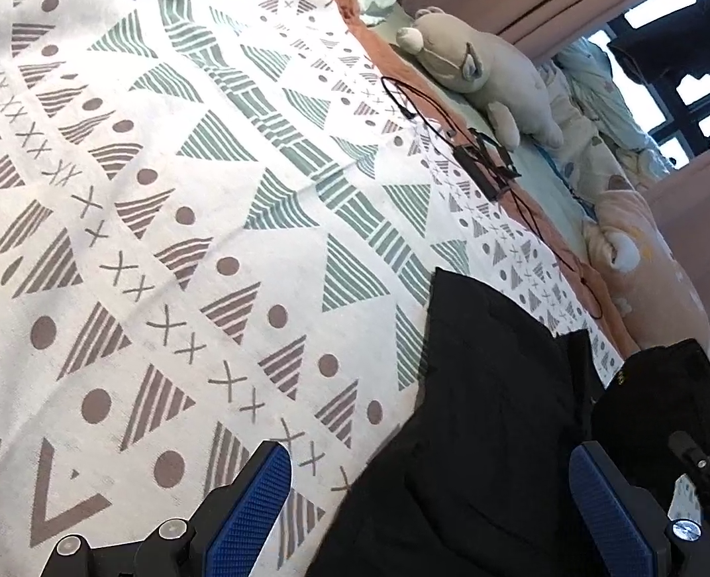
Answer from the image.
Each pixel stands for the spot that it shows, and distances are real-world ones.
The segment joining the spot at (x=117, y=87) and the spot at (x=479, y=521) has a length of 43.1 centimeters.
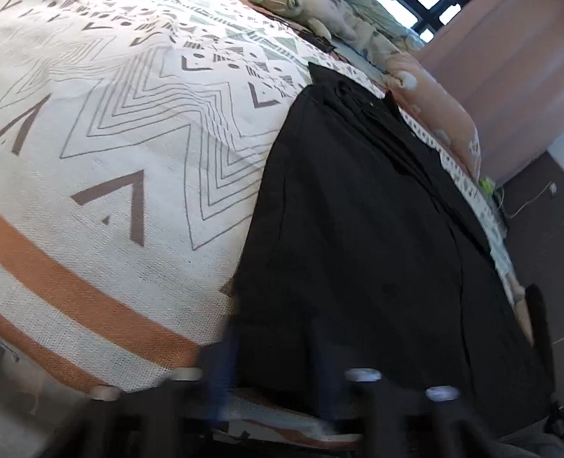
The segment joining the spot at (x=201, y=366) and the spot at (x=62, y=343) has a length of 5.8 centimeters.
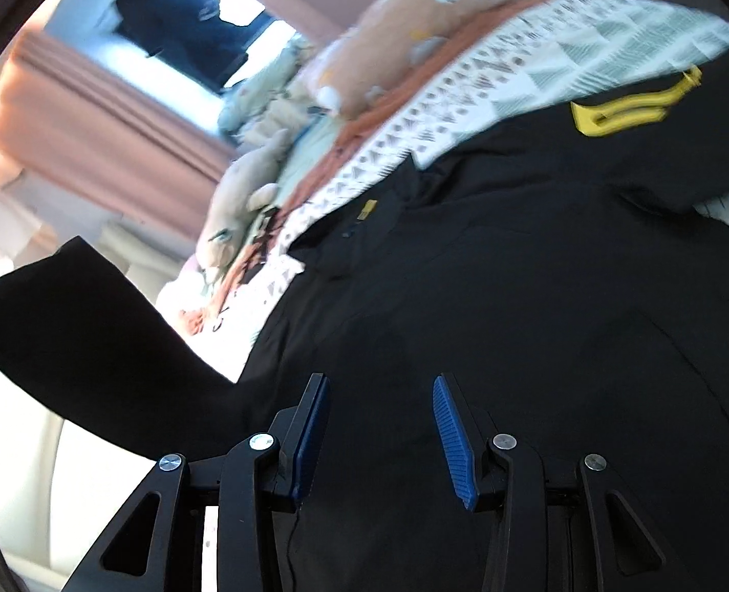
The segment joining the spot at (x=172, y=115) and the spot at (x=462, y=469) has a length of 158.6 centimeters.
